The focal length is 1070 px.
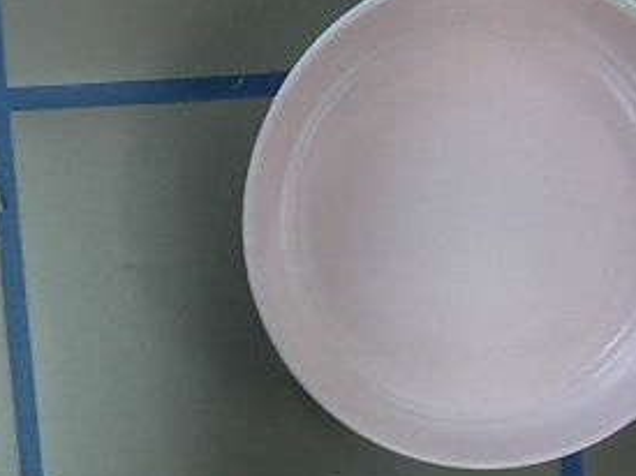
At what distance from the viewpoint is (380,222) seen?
461 millimetres

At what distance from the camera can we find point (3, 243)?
449 mm

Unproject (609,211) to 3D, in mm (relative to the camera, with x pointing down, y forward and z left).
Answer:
(-11, 473, -124)

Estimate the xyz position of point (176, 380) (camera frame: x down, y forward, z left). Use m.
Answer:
(0.063, 0.466, 0.062)

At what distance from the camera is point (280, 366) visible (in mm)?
471

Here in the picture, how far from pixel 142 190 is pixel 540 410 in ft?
0.642

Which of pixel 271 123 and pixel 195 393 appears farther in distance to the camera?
pixel 195 393

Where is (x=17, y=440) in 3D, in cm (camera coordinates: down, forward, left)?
(8.9, 46.0, 13.2)

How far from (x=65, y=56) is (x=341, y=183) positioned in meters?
0.126

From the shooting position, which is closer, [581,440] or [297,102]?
[297,102]

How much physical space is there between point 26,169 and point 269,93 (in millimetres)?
107

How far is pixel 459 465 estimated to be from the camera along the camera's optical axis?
457mm

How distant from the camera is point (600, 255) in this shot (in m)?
0.475

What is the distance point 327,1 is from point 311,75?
0.140 feet

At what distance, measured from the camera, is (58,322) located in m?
0.456

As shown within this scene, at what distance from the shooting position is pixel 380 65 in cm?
44.5

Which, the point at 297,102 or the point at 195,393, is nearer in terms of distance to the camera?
the point at 297,102

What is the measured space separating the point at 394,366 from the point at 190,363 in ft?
0.290

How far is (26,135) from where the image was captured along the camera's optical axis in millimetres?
445

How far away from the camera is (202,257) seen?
1.511ft

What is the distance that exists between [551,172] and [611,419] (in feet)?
0.353
